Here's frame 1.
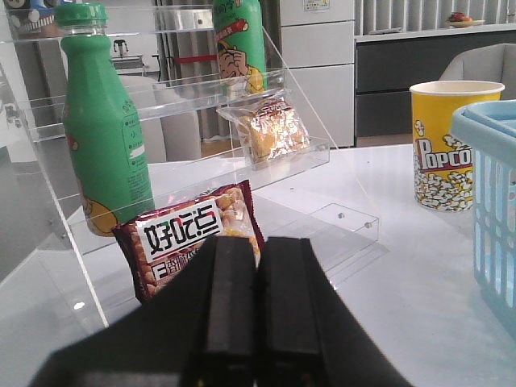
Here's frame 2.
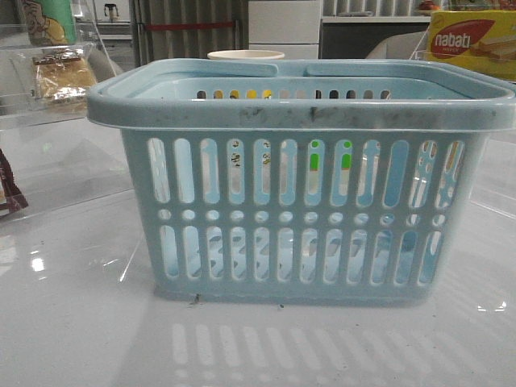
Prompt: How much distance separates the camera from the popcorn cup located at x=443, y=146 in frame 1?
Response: 552 millimeters

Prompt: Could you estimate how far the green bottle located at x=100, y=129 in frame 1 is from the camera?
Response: 343 millimeters

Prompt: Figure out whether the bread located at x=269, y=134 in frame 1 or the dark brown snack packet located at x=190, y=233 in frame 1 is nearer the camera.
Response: the dark brown snack packet

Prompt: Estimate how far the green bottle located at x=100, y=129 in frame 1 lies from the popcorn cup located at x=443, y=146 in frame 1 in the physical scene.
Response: 445 millimeters

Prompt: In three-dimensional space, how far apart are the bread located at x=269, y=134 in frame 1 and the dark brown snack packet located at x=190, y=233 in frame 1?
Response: 184 millimeters

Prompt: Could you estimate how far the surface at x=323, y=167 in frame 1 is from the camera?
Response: 825 millimeters

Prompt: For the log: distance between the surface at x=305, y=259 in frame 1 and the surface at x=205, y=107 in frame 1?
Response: 410 millimeters

